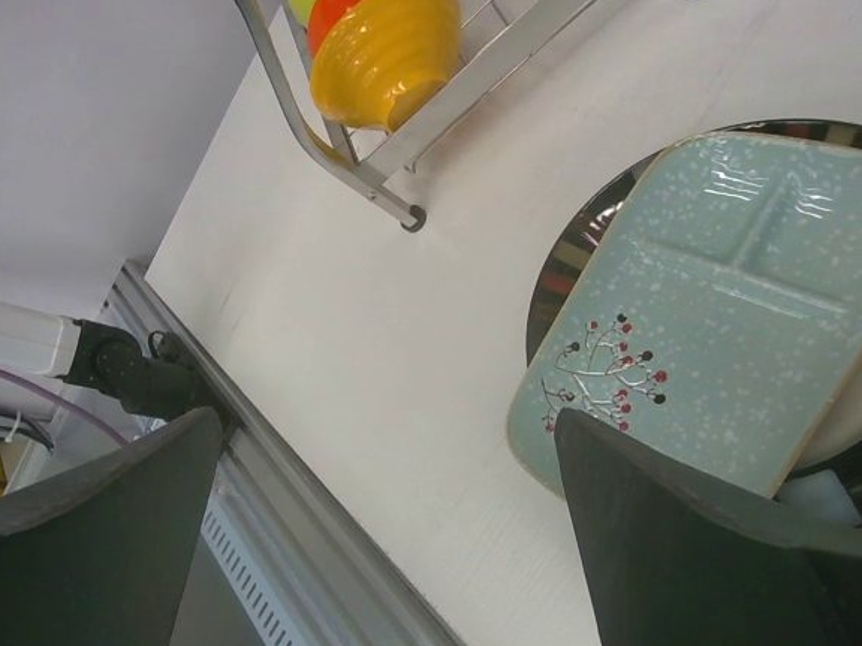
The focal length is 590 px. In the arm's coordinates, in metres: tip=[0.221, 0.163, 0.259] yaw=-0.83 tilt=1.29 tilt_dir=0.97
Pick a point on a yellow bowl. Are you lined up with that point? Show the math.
Yellow bowl: at (388, 57)
Spot straight below the gripper: (654, 501)
Gap right in the picture: about -0.096 m
Gap up in the picture: about 0.290 m
Picture right, in the arm's axes = (cos(yaw), sin(yaw)) = (cos(-0.83), sin(-0.83)) = (0.675, -0.738)
Picture up, in the arm's axes = (-sin(yaw), cos(yaw)) = (0.738, 0.675)
Move = gap right * picture right + gap up * picture up = -0.096 * (0.675, -0.738) + 0.290 * (0.738, 0.675) = (0.149, 0.267) m
New position = tip + move = (0.221, 0.163) + (0.149, 0.267) = (0.370, 0.430) m
Length of the move = sqrt(0.149^2 + 0.267^2) = 0.306 m
Lined up (within 0.02 m)? 0.306 >= 0.02, so no
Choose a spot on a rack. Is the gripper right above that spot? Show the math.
Rack: at (521, 35)
Spot straight below the gripper: (654, 501)
Gap right in the picture: about -0.023 m
Gap up in the picture: about 0.307 m
Picture right, in the arm's axes = (cos(yaw), sin(yaw)) = (cos(-0.83), sin(-0.83)) = (0.675, -0.738)
Picture up, in the arm's axes = (-sin(yaw), cos(yaw)) = (0.738, 0.675)
Move = gap right * picture right + gap up * picture up = -0.023 * (0.675, -0.738) + 0.307 * (0.738, 0.675) = (0.211, 0.224) m
New position = tip + move = (0.221, 0.163) + (0.211, 0.224) = (0.432, 0.387) m
Length of the move = sqrt(0.211^2 + 0.224^2) = 0.308 m
Lined up (within 0.02 m)? 0.308 >= 0.02, so no
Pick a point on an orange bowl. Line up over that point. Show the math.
Orange bowl: at (321, 20)
Spot straight below the gripper: (654, 501)
Gap right in the picture: about -0.143 m
Gap up in the picture: about 0.341 m
Picture right, in the arm's axes = (cos(yaw), sin(yaw)) = (cos(-0.83), sin(-0.83)) = (0.675, -0.738)
Picture up, in the arm's axes = (-sin(yaw), cos(yaw)) = (0.738, 0.675)
Move = gap right * picture right + gap up * picture up = -0.143 * (0.675, -0.738) + 0.341 * (0.738, 0.675) = (0.155, 0.336) m
New position = tip + move = (0.221, 0.163) + (0.155, 0.336) = (0.376, 0.499) m
Length of the move = sqrt(0.155^2 + 0.336^2) = 0.370 m
Already lined up (within 0.02 m)? 0.370 >= 0.02, so no
